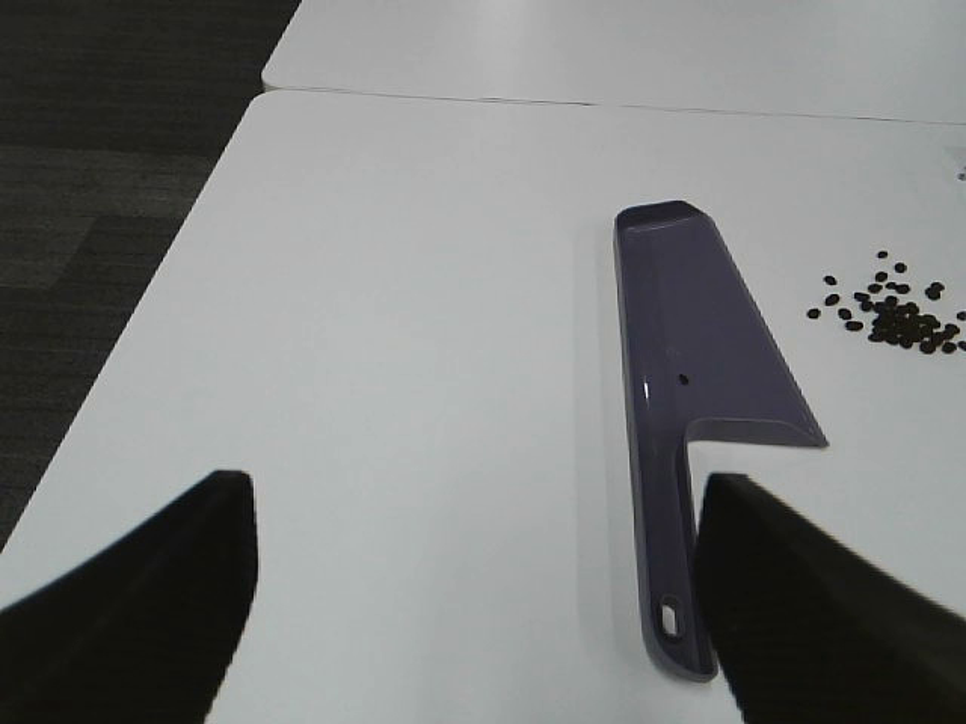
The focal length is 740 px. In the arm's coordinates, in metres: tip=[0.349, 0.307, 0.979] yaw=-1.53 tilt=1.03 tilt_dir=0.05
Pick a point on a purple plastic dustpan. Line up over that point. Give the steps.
Purple plastic dustpan: pixel (695, 347)
Going straight down, the gripper lands: below the picture
Offset right in the picture ≈ 0.143 m
Offset up in the picture ≈ 0.239 m
Picture right, in the arm's axes = (cos(yaw), sin(yaw)) = (cos(-1.53), sin(-1.53)) = (0.041, -0.999)
Picture up, in the arm's axes = (-sin(yaw), cos(yaw)) = (0.999, 0.041)
Move = offset right × picture right + offset up × picture up = 0.143 × (0.041, -0.999) + 0.239 × (0.999, 0.041) = (0.245, -0.133) m
Goal = tip + move = (0.349, 0.307) + (0.245, -0.133) = (0.594, 0.174) m
Length of the move = √(0.245² + (-0.133)²) = 0.279 m
Lined up already (within 0.02 m)? 0.279 ≥ 0.02, so no
